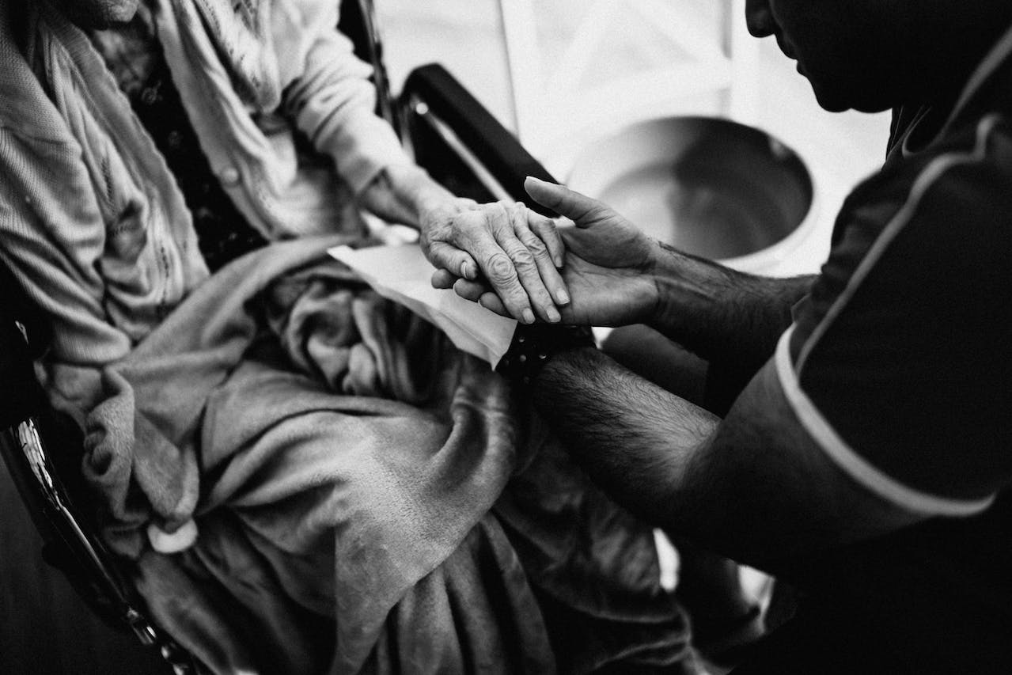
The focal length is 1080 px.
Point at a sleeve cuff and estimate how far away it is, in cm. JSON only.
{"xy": [856, 460], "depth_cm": 68.5}
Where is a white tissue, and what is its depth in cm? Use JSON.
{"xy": [429, 301], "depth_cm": 96.3}
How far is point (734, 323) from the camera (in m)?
0.957
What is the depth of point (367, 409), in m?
0.973
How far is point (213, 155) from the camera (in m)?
1.049
